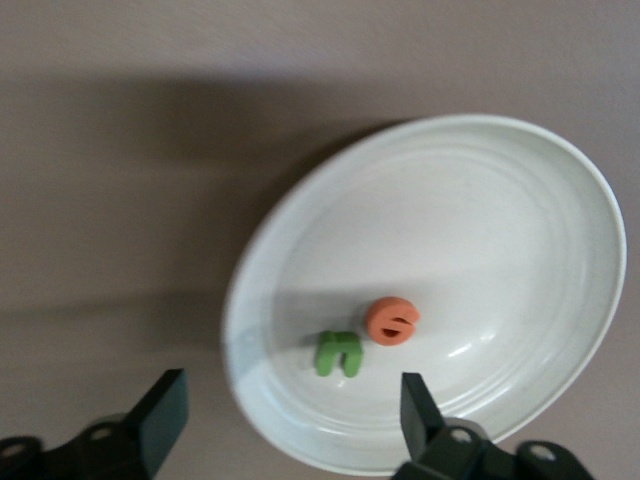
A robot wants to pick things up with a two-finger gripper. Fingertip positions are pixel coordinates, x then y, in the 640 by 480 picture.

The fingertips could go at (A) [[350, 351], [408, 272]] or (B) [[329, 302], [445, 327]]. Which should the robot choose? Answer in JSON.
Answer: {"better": "B", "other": "blocked"}

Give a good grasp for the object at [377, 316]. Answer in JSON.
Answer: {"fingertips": [[381, 261], [395, 369]]}

